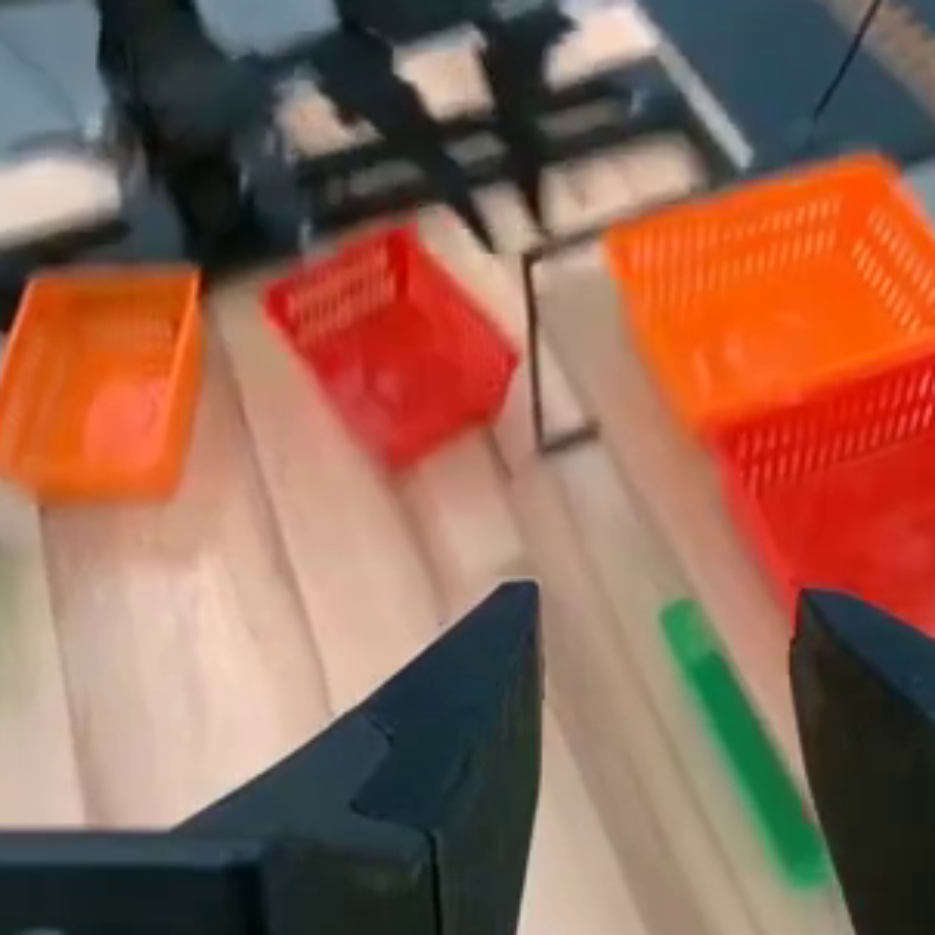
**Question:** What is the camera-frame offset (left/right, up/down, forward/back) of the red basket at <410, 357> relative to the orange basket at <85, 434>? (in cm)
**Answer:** Right 21.0 cm, up 5.4 cm and forward 3.3 cm.

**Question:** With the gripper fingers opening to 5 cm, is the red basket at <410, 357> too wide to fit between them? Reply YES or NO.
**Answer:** YES.

